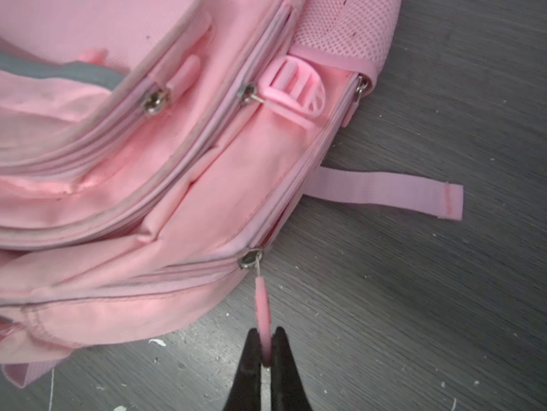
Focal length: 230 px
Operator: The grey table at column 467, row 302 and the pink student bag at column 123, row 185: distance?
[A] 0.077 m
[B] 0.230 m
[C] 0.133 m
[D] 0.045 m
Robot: B
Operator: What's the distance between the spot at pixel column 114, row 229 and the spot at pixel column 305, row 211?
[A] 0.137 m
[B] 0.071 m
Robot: A
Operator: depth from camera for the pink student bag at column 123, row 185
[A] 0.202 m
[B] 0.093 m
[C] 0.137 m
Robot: B
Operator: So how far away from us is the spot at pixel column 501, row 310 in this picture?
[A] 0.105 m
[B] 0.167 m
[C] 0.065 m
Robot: B
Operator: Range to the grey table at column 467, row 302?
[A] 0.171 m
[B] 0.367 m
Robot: A
